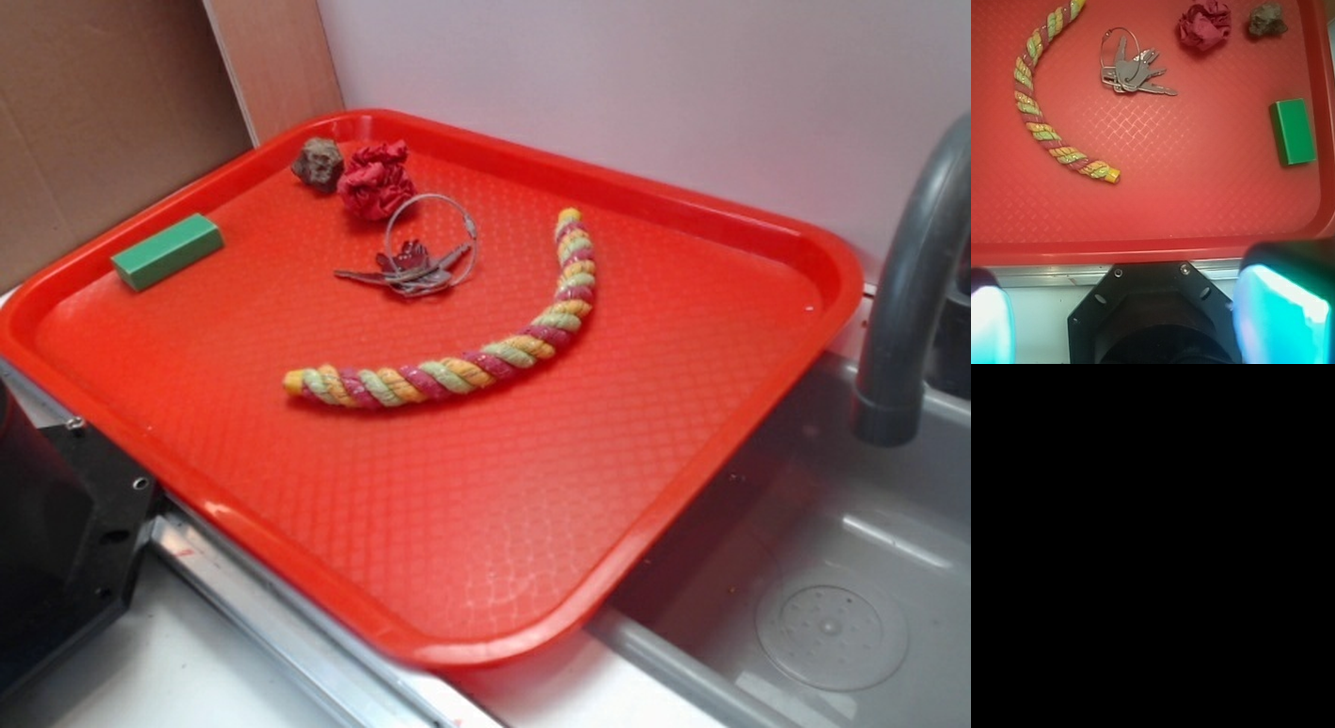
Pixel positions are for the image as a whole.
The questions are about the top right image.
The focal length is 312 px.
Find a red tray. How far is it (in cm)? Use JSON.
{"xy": [1125, 231], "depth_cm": 29.1}
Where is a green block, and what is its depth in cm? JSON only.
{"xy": [1293, 132], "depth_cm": 28.8}
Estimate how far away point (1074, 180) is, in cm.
29.3
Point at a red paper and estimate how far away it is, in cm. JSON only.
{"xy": [1206, 24], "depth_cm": 27.2}
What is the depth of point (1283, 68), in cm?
30.6
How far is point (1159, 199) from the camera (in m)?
0.293
